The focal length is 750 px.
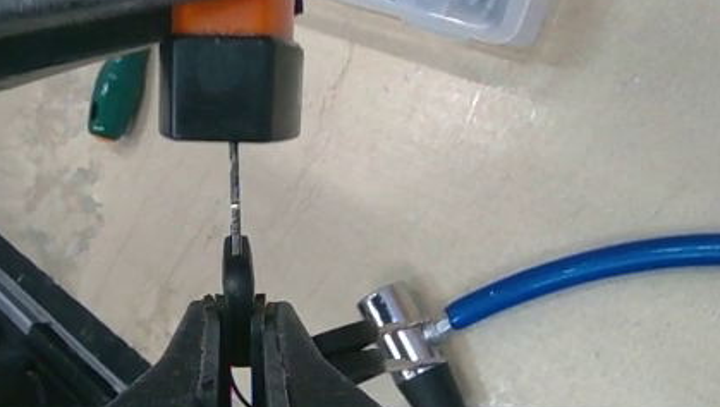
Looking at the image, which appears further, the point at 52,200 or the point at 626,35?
the point at 52,200

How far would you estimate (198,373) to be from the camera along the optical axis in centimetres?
9.6

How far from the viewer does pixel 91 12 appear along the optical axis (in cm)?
9.9

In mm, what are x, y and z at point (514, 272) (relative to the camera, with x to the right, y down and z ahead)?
(63, 28, 327)

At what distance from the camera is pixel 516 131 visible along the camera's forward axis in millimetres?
327

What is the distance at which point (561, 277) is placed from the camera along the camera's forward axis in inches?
11.96

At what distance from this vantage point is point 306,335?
11.5 cm

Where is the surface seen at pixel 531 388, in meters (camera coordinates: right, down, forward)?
(0.069, 0.076, 0.322)

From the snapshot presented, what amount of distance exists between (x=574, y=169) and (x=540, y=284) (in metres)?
0.049

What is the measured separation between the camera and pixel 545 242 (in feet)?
1.050

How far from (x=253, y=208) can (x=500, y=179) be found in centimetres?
13.6

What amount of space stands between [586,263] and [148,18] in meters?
0.213

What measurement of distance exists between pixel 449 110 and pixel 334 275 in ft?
0.322

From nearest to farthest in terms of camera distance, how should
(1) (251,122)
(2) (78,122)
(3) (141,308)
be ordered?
(1) (251,122) < (3) (141,308) < (2) (78,122)

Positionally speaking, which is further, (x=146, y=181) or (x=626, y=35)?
(x=146, y=181)

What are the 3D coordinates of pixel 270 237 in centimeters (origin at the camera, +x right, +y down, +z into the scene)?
(-4.8, 1.8, 39.3)

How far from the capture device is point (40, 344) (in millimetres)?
483

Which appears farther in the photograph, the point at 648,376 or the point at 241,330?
the point at 648,376

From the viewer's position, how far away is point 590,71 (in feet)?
1.024

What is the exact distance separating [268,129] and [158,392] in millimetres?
43

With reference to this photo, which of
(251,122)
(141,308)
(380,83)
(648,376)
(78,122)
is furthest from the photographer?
(78,122)

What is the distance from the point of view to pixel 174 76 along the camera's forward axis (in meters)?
0.110

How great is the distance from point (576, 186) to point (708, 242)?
2.10 inches
